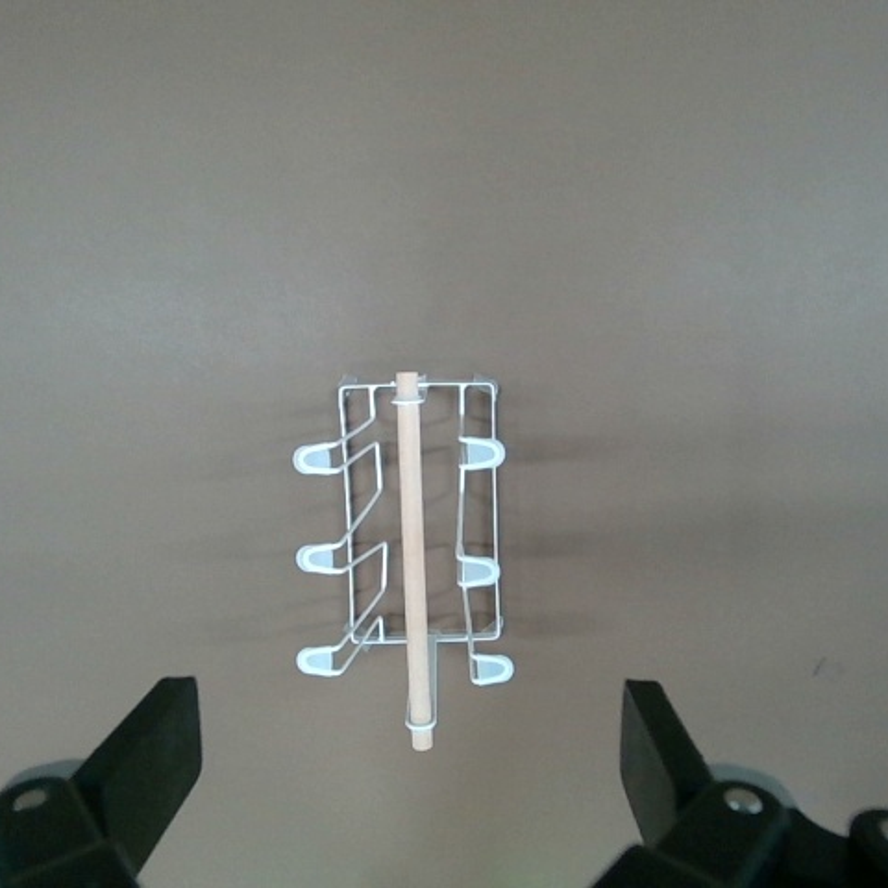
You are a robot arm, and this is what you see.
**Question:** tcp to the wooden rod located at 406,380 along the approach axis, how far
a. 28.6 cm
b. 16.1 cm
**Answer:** a

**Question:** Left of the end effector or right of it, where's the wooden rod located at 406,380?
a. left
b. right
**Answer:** a

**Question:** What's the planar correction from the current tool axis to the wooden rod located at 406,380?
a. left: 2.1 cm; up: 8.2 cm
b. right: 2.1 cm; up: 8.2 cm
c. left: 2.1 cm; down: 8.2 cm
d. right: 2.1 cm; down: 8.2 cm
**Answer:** a

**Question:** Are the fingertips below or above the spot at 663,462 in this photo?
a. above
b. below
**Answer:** b

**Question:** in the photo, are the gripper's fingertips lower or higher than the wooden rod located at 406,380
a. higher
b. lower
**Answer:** b

